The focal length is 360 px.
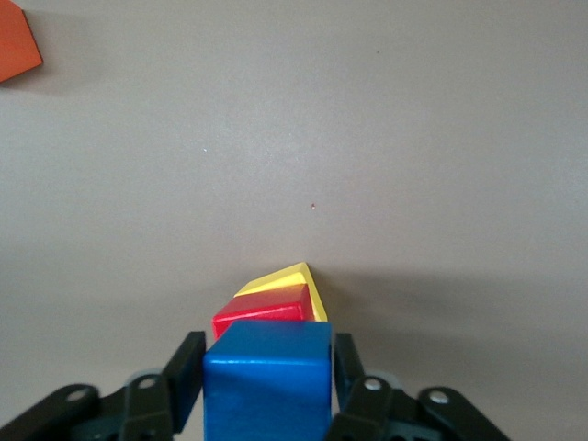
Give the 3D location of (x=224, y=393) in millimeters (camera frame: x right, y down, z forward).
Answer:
(-27, 64, 131)

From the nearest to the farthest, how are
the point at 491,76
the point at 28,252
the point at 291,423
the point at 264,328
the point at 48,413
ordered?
the point at 48,413, the point at 291,423, the point at 264,328, the point at 491,76, the point at 28,252

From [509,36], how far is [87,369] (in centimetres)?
42.7

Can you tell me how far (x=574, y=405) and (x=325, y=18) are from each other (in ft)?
1.141

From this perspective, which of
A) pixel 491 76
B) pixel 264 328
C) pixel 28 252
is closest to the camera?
pixel 264 328

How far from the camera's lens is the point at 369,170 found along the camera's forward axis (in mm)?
272

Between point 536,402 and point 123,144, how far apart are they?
1.249 feet

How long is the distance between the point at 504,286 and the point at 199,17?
0.315m

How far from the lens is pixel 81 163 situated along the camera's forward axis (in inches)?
11.52

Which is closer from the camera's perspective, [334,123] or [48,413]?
[48,413]

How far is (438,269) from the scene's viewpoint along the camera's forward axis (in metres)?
0.270

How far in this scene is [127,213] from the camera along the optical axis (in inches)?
11.43

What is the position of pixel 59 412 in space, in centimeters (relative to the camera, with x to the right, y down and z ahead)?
(-6.7, 5.4, 9.9)

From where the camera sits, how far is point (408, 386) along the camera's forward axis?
27.5cm

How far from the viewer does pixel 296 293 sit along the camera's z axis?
0.196 m

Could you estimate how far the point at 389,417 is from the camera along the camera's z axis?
10.3 cm

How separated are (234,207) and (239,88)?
9.3 cm

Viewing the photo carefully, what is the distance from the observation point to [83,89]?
0.290 m

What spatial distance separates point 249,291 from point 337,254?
0.263 feet

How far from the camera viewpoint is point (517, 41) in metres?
0.259

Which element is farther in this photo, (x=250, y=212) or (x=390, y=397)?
(x=250, y=212)

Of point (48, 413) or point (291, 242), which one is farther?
point (291, 242)

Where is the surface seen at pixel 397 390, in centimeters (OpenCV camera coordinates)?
(3.6, 5.9, 12.5)
